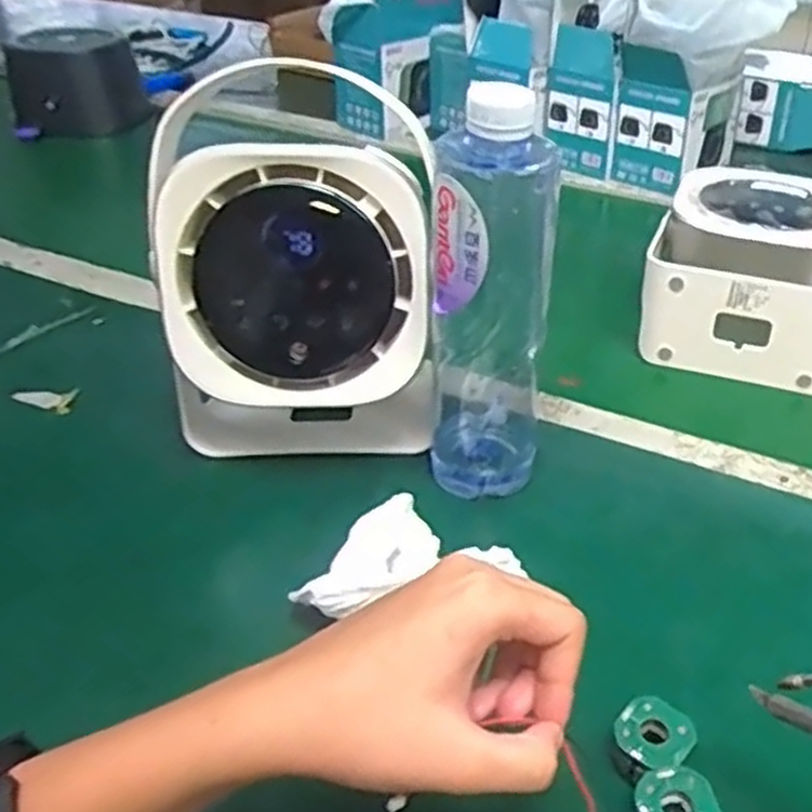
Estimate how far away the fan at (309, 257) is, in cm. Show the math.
Opposite edges: (291, 58), (291, 454)
Real span: about 22.4 cm
Apparent span = 454 - 58 = 396 px
Focal length: about 860 px
Distance from the camera = focal length * real span / apparent span = 860 * 22.4 / 396 = 48.6 cm
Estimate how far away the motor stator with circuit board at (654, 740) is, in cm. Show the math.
Opposite edges: (634, 697), (634, 784)
Real span: about 3.6 cm
Apparent span = 784 - 697 = 87 px
Distance from the camera = focal length * real span / apparent span = 860 * 3.6 / 87 = 35.6 cm
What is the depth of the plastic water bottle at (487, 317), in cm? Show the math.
Opposite edges: (498, 81), (493, 497)
Real span: about 22.5 cm
Apparent span = sqrt((498 - 493)^2 + (497 - 81)^2) = 416 px
Distance from the camera = focal length * real span / apparent span = 860 * 22.5 / 416 = 46.5 cm
